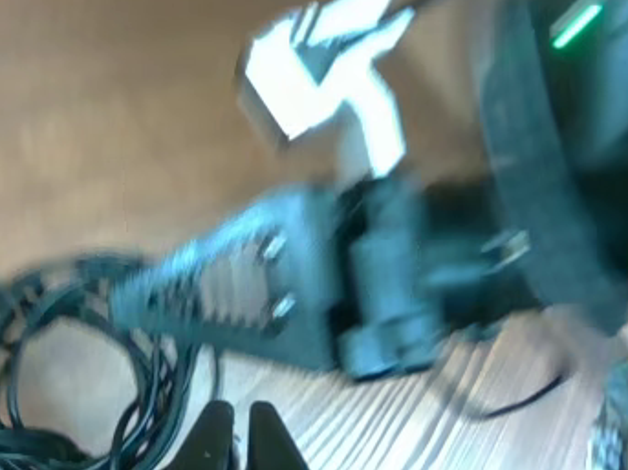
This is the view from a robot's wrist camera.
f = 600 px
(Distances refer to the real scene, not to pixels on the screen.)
The distance from the spot at column 453, row 106 to the spot at column 90, row 450 is 63.8 centimeters.
The distance separating the spot at column 546, row 465 and the spot at column 363, row 299 is roughly 45.2 centimeters.
distance from the spot at column 145, row 203 to the spot at column 357, row 311 is roughly 23.7 centimeters
Relative to the camera, the spot at column 90, row 450 sits at a depth of 29.6 centimeters.
Of the spot at column 357, row 311 and the spot at column 145, row 203, the camera is farther from the spot at column 145, row 203.
The estimated depth of the spot at column 453, row 106 from the camera is 79.0 centimeters.
The camera's distance to the spot at column 321, row 61 comes out to 21.5 centimeters.
In the depth comparison of the spot at column 363, row 299 and the spot at column 546, row 465, the closer one is the spot at column 363, row 299.
